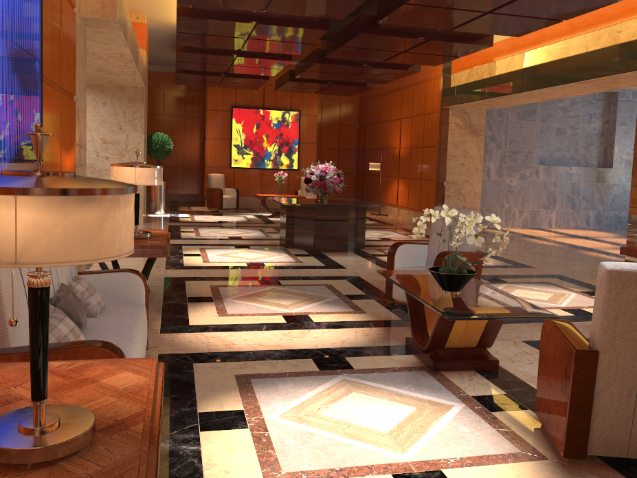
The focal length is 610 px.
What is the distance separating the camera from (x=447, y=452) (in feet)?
9.62

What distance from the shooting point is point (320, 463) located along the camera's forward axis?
2.78 metres

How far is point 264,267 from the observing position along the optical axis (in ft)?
25.5

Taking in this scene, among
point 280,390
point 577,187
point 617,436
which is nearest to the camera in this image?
point 617,436

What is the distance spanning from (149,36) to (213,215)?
14.7ft

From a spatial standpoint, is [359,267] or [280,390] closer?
[280,390]

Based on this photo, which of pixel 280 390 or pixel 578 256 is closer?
pixel 280 390

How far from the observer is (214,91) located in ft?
55.8

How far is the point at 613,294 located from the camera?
263 cm

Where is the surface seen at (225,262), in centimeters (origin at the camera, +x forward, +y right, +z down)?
(810, -123, 31)

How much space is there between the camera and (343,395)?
11.8ft

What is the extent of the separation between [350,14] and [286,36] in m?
2.58

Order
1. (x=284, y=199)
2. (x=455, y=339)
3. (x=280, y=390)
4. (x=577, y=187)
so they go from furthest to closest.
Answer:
1. (x=577, y=187)
2. (x=284, y=199)
3. (x=455, y=339)
4. (x=280, y=390)

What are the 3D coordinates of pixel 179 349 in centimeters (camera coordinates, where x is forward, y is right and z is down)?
(436, -98, 78)

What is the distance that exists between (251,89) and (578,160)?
8984 mm

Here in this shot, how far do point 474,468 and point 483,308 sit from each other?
1206 mm

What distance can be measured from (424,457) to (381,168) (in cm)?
1400

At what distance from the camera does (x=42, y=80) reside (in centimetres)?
399

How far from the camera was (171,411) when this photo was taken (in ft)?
10.8

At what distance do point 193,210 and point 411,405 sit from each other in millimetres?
13152

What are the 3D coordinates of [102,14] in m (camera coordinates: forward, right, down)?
(6.15, -2.21, -2.28)

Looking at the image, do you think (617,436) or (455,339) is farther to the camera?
(455,339)

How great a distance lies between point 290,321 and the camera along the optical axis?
17.1 ft
